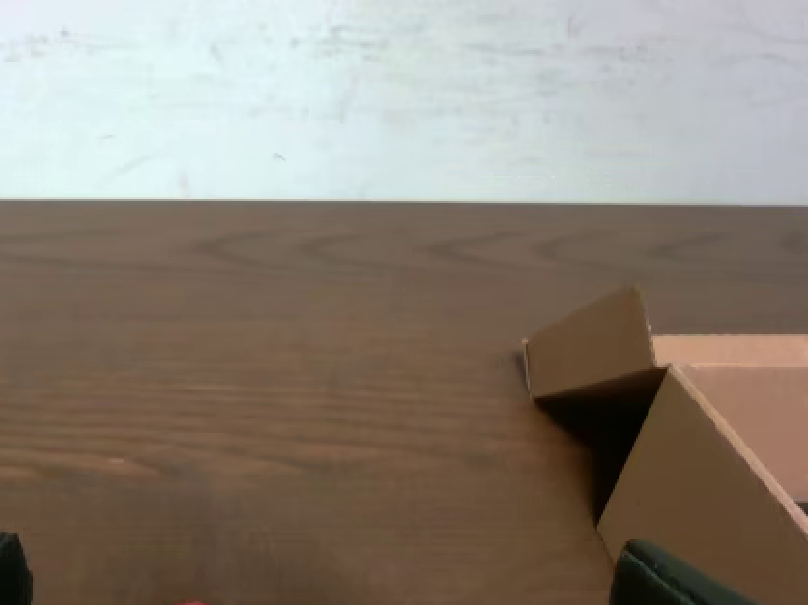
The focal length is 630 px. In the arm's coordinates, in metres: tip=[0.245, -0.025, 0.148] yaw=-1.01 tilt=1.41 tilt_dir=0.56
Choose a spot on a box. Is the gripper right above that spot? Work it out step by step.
Box: at (783, 426)
Going straight down, the gripper lands: below the picture
Error right in the picture ≈ 0.204 m
Error up in the picture ≈ 0.143 m
Picture right, in the arm's axes = (cos(yaw), sin(yaw)) = (cos(-1.01), sin(-1.01)) = (0.532, -0.847)
Picture up, in the arm's axes = (-sin(yaw), cos(yaw)) = (0.847, 0.532)
Move = error right × picture right + error up × picture up = 0.204 × (0.532, -0.847) + 0.143 × (0.847, 0.532) = (0.230, -0.097) m
New position = tip + move = (0.245, -0.025) + (0.230, -0.097) = (0.475, -0.122) m
Distance to move = √(0.230² + (-0.097)²) = 0.250 m
Lined up (within 0.02 m)? 0.250 ≥ 0.02, so no
